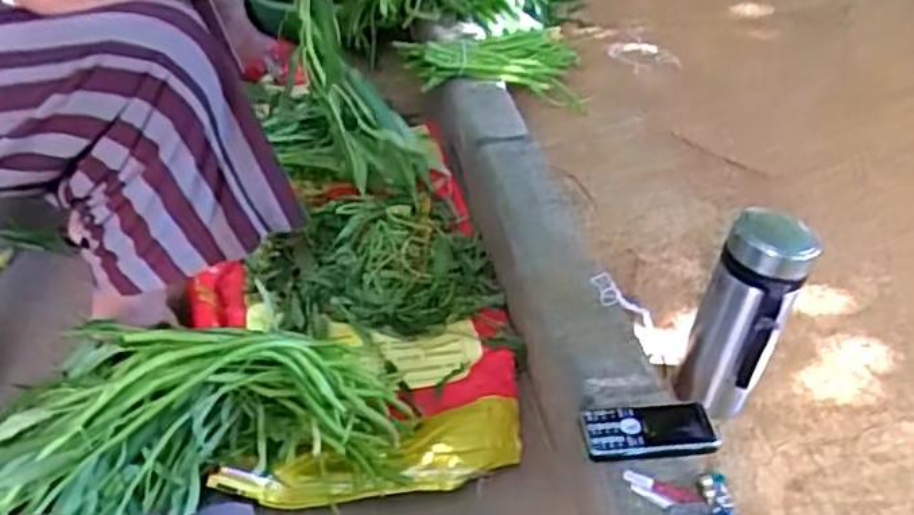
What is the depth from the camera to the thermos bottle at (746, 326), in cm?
85.0
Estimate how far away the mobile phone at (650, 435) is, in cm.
76.9
